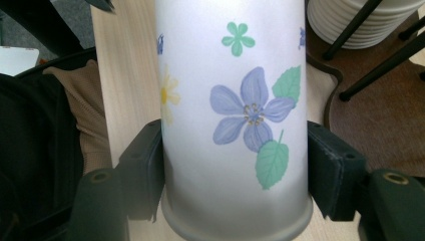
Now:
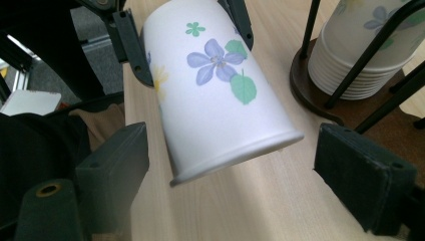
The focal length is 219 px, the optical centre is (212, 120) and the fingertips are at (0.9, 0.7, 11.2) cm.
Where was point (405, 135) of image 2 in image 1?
[409, 87]
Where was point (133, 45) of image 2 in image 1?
out of view
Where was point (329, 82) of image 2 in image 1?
[330, 28]
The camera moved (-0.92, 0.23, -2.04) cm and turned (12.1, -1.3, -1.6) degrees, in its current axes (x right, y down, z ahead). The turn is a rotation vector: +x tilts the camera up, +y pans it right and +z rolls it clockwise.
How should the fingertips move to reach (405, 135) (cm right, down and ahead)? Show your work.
Match in image 1: (409, 87)
Lens distortion: small
Without the rotation = (409, 87) rotated by (-12.1, 1.3, 1.6) degrees = (417, 139)
Shift in x = 417 - 405 = 12 px
Pixels from centre = 417 - 212 = 205 px
Depth = (focal length · move right - pixels from centre · move ahead) / shift = (219 · (-0.92) - 205 · (-2.04)) / 12 = (-201.48 - (-418.2)) / 12 = 216.72 / 12 = 18.1 cm
Right of the camera ≈ 16.2 cm
Down from the camera ≈ 1.2 cm
Offset = (right, down, depth) - fingertips = (16.2, 1.2, 18.1) - (0.9, 0.7, 11.2) = (15.3, 0.5, 6.9) cm
Between the fingers? no
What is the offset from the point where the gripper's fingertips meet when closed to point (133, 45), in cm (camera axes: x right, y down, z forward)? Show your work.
Match in image 1: out of view, so can't triangulate
Depth by eye ≈ 9.5 cm
Right of the camera = (x - centre x) · depth / focal length = (133 - 212) · 9.5 / 219 = -3.4 cm
Down from the camera = (y - centre y) · depth / focal length = (45 - 120) · 9.5 / 219 = -3.3 cm
Offset = (right, down, depth) - fingertips = (-3.4, -3.3, 9.5) - (0.9, 0.7, 11.2) = (-4.3, -4.0, -1.7) cm
Between the fingers? no
